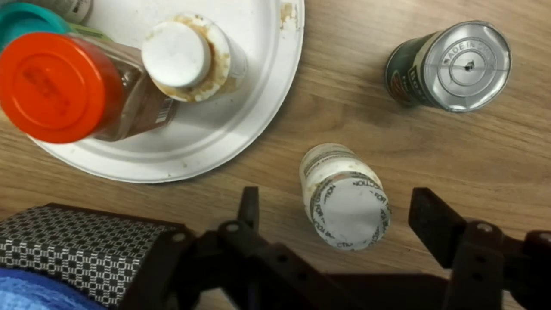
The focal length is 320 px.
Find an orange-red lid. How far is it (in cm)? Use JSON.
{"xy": [62, 91], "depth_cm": 12.4}
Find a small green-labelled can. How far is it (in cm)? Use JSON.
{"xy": [448, 67], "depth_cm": 16.1}
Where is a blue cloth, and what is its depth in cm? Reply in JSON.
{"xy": [31, 292], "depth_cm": 17.8}
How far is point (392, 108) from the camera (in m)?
0.229
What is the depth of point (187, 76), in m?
0.133
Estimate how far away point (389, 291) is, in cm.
8.8
